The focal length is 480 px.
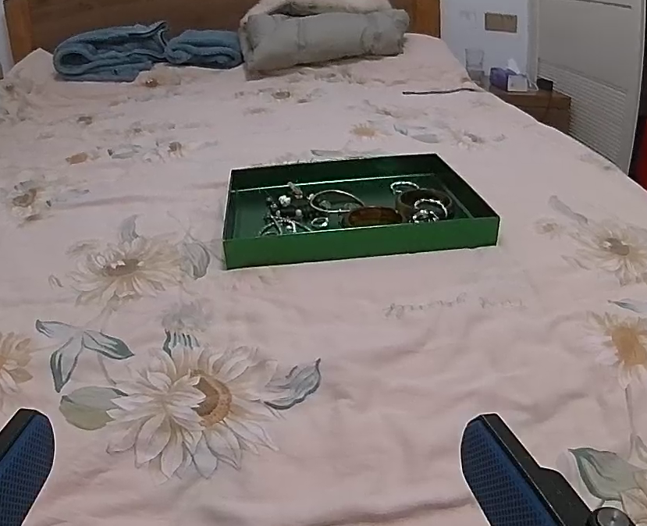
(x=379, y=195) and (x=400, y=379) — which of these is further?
(x=379, y=195)

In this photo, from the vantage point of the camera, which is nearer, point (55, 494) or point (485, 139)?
point (55, 494)

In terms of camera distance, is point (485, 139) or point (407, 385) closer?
point (407, 385)

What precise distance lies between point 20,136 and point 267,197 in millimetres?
916

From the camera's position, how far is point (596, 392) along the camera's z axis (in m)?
0.320

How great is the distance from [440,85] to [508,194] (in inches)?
31.98

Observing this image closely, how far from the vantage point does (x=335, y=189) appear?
2.167 ft

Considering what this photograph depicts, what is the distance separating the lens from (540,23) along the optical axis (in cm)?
182.1

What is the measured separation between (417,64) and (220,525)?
4.836ft

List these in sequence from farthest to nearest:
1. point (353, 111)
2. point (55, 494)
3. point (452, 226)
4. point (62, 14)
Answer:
point (62, 14)
point (353, 111)
point (452, 226)
point (55, 494)

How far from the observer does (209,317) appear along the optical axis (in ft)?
1.367

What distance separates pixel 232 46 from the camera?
1.533m

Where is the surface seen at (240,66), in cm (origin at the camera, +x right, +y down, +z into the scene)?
(-26.8, -67.3, 153.1)

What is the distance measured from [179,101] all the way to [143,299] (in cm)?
96.6

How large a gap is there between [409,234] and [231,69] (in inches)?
49.94

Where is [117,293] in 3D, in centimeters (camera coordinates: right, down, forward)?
(-20.4, 3.1, 44.7)

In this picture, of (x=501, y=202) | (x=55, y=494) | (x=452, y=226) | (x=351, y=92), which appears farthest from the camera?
(x=351, y=92)

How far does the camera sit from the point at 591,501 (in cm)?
24.6

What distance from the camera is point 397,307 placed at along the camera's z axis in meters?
0.424

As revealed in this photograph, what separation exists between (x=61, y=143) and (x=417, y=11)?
149.9 cm

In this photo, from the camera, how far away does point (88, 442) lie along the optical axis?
0.946ft

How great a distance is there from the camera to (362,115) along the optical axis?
100.4cm

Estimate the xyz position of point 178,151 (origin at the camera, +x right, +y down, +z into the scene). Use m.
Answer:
(-0.261, -0.206, 0.834)
